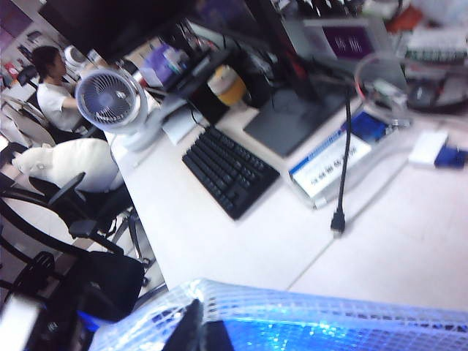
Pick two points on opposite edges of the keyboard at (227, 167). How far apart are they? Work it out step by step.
True size ≈ 13.3 cm
Endpoints: (207, 188), (246, 149)
Size in pixels = √((246 - 207)² + (188 - 149)²) = 55 px
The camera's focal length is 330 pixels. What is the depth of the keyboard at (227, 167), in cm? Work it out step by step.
Depth = focal length × true size / size in pixels = 330 × 13.3 / 55 = 79.8 cm
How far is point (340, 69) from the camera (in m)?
0.726
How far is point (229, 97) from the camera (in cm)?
93.1
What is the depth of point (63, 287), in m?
1.578
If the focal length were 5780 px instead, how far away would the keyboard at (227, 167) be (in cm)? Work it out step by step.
Depth = focal length × true size / size in pixels = 5780 × 13.3 / 55 = 1397.7 cm
